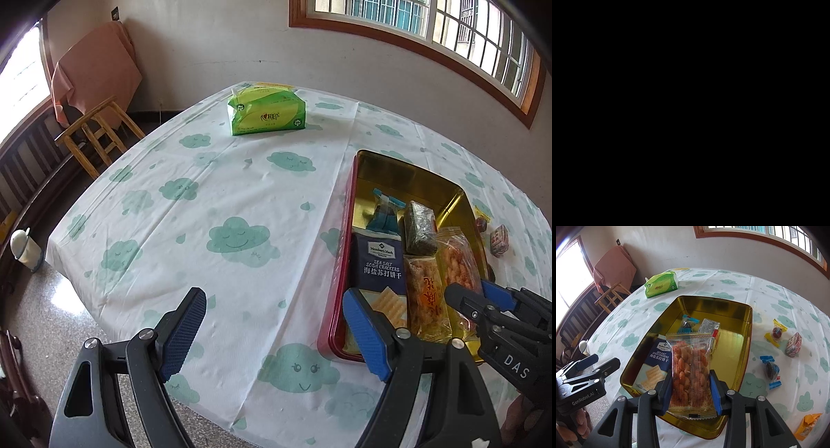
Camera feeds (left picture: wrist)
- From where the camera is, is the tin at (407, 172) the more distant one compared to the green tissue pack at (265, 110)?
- no
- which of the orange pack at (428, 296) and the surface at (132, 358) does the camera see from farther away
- the orange pack at (428, 296)
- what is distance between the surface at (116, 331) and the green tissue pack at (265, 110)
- 38.0 centimetres
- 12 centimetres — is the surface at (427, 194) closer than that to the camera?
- no
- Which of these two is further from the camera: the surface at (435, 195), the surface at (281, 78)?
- the surface at (281, 78)
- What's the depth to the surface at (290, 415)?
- 12.7 centimetres
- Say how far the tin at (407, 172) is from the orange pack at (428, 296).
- 16.5 centimetres
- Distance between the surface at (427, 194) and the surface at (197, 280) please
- 32.0 centimetres
